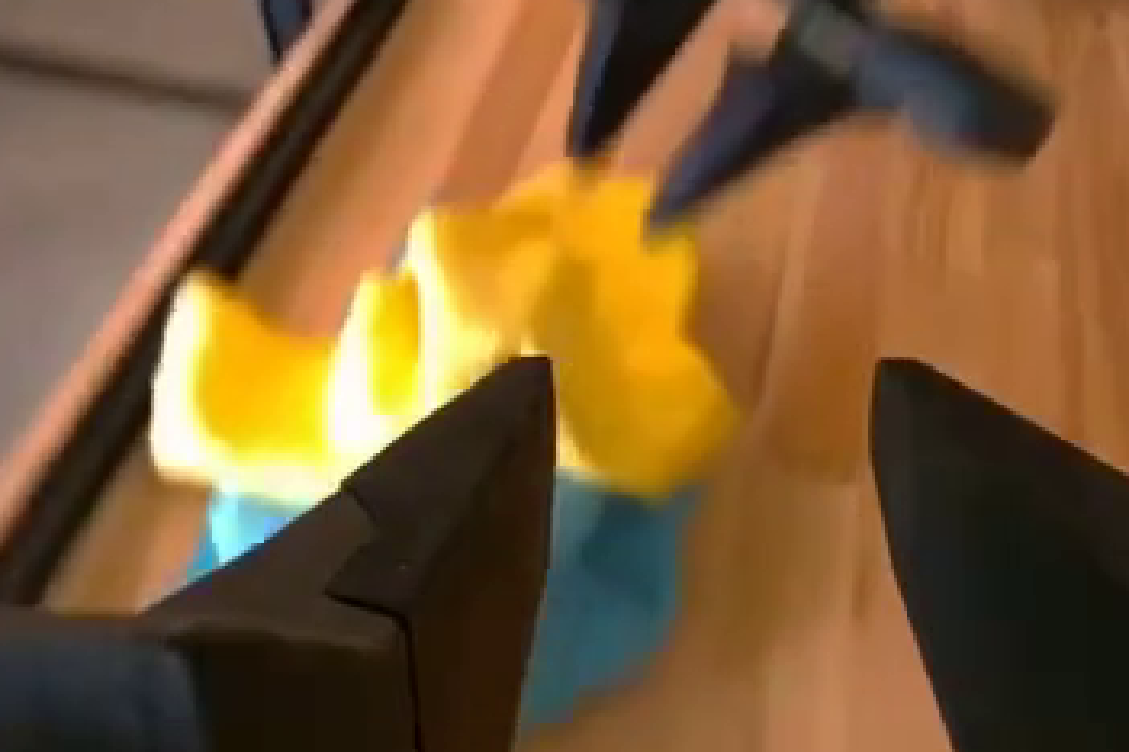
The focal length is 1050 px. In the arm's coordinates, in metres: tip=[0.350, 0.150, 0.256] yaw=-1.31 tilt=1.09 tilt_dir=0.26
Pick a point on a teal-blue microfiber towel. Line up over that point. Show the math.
Teal-blue microfiber towel: at (612, 576)
Spot straight below the gripper: below the picture
Gap right in the picture ≈ -0.016 m
Gap up in the picture ≈ 0.092 m
Picture right, in the arm's axes = (cos(yaw), sin(yaw)) = (cos(-1.31), sin(-1.31)) = (0.258, -0.966)
Picture up, in the arm's axes = (-sin(yaw), cos(yaw)) = (0.966, 0.258)
Move = gap right * picture right + gap up * picture up = -0.016 * (0.258, -0.966) + 0.092 * (0.966, 0.258) = (0.085, 0.039) m
Goal = tip + move = (0.350, 0.150) + (0.085, 0.039) = (0.435, 0.189) m
Length of the move = sqrt(0.085^2 + 0.039^2) = 0.094 m
Lined up before the move (within 0.02 m)? 0.094 >= 0.02, so no
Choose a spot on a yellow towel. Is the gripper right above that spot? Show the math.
Yellow towel: at (535, 274)
Spot straight below the gripper: below the picture
Gap right in the picture ≈ -0.046 m
Gap up in the picture ≈ 0.190 m
Picture right, in the arm's axes = (cos(yaw), sin(yaw)) = (cos(-1.31), sin(-1.31)) = (0.258, -0.966)
Picture up, in the arm's axes = (-sin(yaw), cos(yaw)) = (0.966, 0.258)
Move = gap right * picture right + gap up * picture up = -0.046 * (0.258, -0.966) + 0.190 * (0.966, 0.258) = (0.172, 0.093) m
Goal = tip + move = (0.350, 0.150) + (0.172, 0.093) = (0.522, 0.243) m
Length of the move = sqrt(0.172^2 + 0.093^2) = 0.196 m
Lined up (within 0.02 m)? 0.196 >= 0.02, so no
